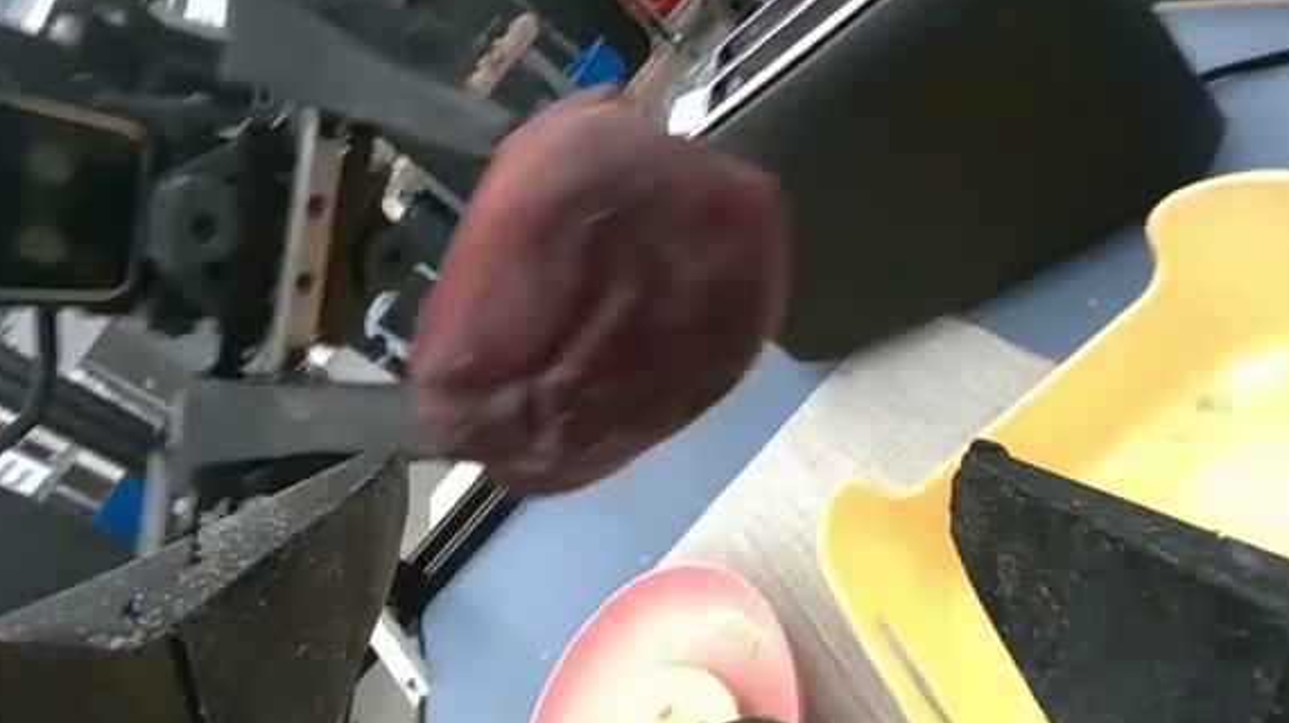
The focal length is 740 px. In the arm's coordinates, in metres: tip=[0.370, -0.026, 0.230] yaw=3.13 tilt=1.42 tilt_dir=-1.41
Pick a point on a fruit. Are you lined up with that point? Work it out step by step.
Fruit: at (600, 301)
Spot straight below the gripper: below the image
Offset right in the image ~ 0.006 m
Offset up in the image ~ 0.021 m
Image right, in the arm's axes = (cos(yaw), sin(yaw)) = (cos(3.13), sin(3.13)) = (-1.000, 0.012)
Image up, in the arm's axes = (-sin(yaw), cos(yaw)) = (-0.012, -1.000)
Move = offset right * image right + offset up * image up = 0.006 * (-1.000, 0.012) + 0.021 * (-0.012, -1.000) = (-0.006, -0.021) m
Goal = tip + move = (0.370, -0.026) + (-0.006, -0.021) = (0.364, -0.047) m
Length of the move = sqrt((-0.006)**2 + (-0.021)**2) = 0.022 m
Lined up (within 0.02 m)? 0.022 >= 0.02, so no
